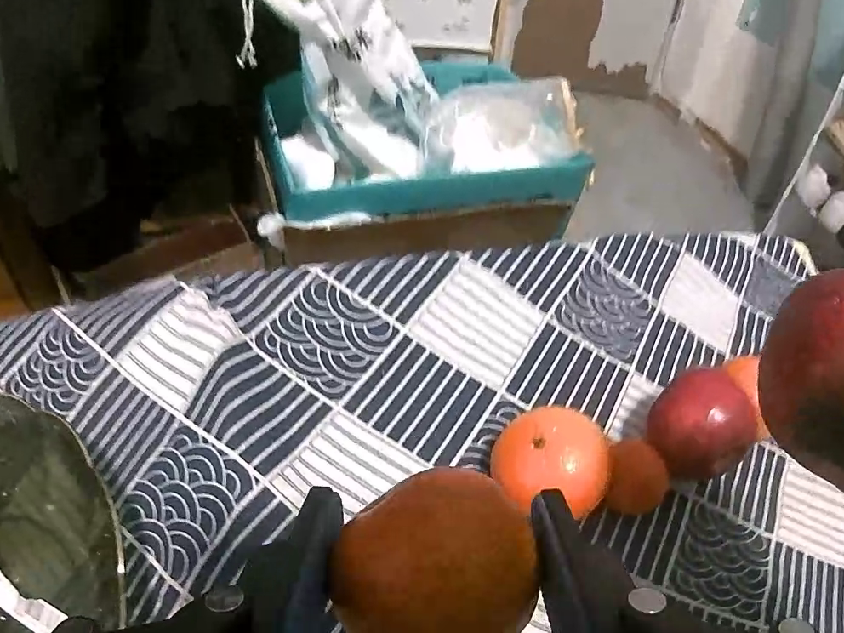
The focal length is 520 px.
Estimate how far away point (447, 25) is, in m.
0.648
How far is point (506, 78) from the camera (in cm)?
66.8
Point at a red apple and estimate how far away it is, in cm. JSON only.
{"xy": [702, 422], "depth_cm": 27.5}
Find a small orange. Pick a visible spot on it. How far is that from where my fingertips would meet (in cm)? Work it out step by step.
Where the fingertips would meet: at (430, 500), depth: about 13.1 cm
Small orange: at (551, 445), depth: about 26.0 cm
Ahead = object depth - fingertip depth = 26.0 - 13.1 = 12.9 cm
Right of the fingertips: about 6.1 cm
Down from the fingertips: about 0.6 cm
Straight-line distance = sqrt(ahead^2 + right^2 + down^2) = sqrt(12.9^2 + 6.1^2 + 0.6^2) = 14.3 cm
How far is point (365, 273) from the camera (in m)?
0.356
